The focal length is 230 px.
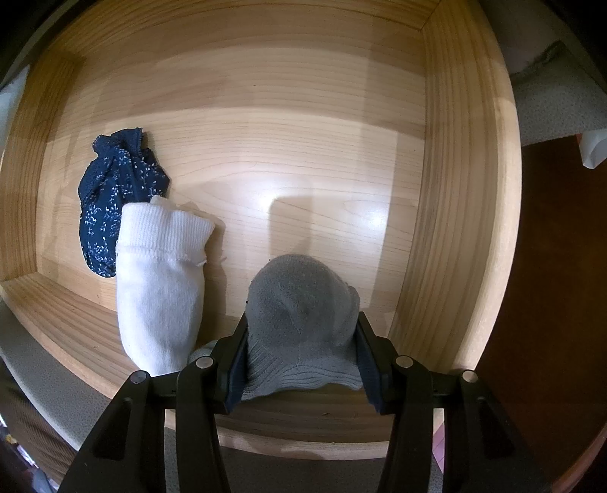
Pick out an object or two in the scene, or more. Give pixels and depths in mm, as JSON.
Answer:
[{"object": "grey sock", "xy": [300, 303], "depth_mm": 98}]

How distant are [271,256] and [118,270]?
89 millimetres

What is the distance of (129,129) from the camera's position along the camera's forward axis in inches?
4.23

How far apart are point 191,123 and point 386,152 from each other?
0.412ft

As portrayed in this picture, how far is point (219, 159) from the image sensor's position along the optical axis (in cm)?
12.6

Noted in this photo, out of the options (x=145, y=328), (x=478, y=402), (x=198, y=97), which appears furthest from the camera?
(x=198, y=97)

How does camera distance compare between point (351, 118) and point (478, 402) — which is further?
point (351, 118)

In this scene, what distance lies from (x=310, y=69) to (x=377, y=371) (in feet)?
0.55

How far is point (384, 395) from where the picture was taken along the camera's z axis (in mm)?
65

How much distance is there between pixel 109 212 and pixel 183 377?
4.18 inches

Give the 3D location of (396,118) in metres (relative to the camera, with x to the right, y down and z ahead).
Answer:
(0.059, -0.088, 0.120)

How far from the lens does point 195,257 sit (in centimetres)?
11.5

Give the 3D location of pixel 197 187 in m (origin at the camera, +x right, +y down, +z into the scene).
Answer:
(-0.065, -0.044, 0.130)

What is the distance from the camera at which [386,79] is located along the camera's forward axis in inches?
4.47

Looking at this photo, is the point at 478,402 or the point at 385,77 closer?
the point at 478,402

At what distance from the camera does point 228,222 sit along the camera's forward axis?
134 mm

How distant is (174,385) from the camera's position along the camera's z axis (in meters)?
0.07

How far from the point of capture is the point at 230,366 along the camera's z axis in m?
0.07
